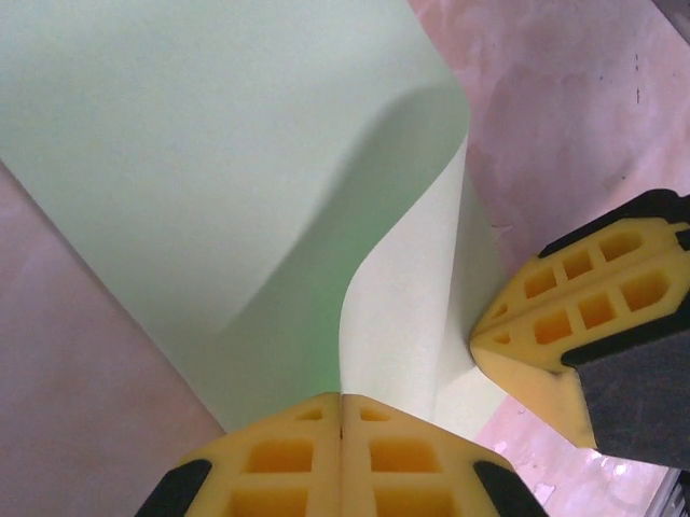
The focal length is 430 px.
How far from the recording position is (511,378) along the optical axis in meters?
0.123

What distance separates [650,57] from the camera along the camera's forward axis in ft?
0.621

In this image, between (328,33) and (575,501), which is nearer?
(328,33)

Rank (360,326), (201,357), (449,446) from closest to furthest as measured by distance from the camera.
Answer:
1. (449,446)
2. (201,357)
3. (360,326)

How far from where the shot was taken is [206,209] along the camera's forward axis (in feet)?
0.288

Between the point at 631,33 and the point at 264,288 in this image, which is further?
the point at 631,33

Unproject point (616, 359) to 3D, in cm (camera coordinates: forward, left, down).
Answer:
(9.3, -6.2, 2.2)

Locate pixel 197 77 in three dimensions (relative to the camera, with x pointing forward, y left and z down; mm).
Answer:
(84, 28, -37)

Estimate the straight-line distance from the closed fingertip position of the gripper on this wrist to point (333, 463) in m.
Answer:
0.030

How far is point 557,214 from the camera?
160 mm

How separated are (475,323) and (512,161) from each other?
0.183ft

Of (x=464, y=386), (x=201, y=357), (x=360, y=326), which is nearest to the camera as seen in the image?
(x=201, y=357)

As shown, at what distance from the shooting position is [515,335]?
120mm

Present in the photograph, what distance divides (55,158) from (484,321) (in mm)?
120

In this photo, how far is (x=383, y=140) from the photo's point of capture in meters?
0.111

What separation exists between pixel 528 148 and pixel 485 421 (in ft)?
0.316

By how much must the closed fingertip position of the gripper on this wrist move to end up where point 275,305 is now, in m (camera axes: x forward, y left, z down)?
(0.005, 0.015, -0.024)

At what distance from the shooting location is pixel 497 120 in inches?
5.34

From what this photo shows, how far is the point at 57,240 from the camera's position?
0.243ft

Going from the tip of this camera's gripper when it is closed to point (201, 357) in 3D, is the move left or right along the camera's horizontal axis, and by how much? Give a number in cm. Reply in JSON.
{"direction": "left", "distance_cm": 3.0}

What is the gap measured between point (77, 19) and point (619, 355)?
0.126 metres

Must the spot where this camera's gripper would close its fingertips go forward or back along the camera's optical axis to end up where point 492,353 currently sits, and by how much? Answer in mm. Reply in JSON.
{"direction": "forward", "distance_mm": 30}

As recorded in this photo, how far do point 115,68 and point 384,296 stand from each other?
8.0 centimetres

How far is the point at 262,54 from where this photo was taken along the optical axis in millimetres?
91

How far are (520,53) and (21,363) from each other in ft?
0.519

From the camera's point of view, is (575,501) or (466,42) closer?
(466,42)

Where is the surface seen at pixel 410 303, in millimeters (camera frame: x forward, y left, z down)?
(121, -21, 12)
